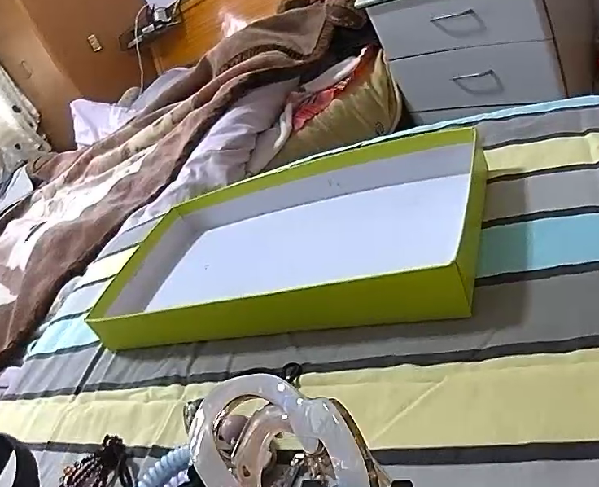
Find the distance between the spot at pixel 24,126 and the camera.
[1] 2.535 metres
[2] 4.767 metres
1
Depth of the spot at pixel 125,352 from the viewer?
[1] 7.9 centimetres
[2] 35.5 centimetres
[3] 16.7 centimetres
2
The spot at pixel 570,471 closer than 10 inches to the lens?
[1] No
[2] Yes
2
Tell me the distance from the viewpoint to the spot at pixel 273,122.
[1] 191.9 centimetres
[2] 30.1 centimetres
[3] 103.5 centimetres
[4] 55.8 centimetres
3
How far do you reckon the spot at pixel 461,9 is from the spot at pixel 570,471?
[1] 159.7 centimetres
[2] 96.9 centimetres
2
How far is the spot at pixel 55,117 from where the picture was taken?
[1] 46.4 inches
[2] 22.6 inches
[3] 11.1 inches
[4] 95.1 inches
4
